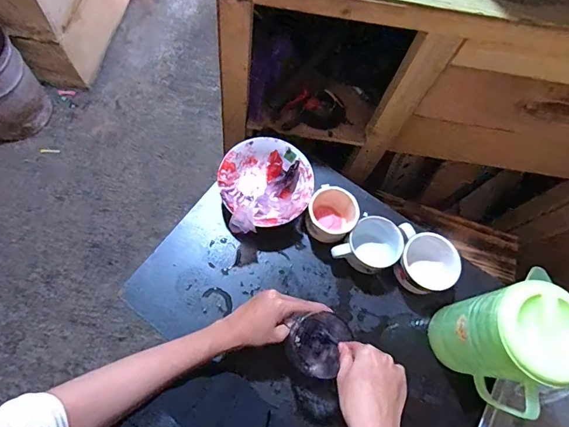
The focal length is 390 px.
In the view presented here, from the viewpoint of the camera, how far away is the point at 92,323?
126.8cm

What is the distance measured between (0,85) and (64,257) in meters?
0.608

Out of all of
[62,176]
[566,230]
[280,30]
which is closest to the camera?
[280,30]

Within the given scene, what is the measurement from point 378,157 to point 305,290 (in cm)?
34.7

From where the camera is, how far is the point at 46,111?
4.659 ft

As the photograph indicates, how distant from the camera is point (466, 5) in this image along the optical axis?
1.608 feet

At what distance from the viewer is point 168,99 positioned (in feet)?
5.037

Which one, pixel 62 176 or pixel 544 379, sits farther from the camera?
pixel 62 176

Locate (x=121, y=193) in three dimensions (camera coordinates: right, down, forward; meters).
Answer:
(-0.593, -0.074, 1.401)

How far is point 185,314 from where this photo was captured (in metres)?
0.611

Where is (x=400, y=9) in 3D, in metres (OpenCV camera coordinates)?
(0.149, -0.265, 0.503)

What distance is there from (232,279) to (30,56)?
1.289 metres

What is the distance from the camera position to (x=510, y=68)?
0.578m

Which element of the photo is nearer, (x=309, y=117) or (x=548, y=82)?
(x=548, y=82)

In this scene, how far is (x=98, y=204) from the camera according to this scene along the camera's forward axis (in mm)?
1383

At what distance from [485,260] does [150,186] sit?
3.590ft

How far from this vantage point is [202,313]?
2.019 feet

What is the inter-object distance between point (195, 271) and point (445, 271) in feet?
1.285

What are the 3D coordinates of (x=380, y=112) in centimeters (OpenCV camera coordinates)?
(16.9, -18.1, 69.9)

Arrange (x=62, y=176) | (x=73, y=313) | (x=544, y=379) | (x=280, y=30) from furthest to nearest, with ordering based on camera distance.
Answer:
(x=62, y=176) > (x=73, y=313) > (x=280, y=30) > (x=544, y=379)

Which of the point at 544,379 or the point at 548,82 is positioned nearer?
the point at 544,379

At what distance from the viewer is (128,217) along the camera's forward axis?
136.7 centimetres

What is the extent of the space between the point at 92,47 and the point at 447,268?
1.710 metres
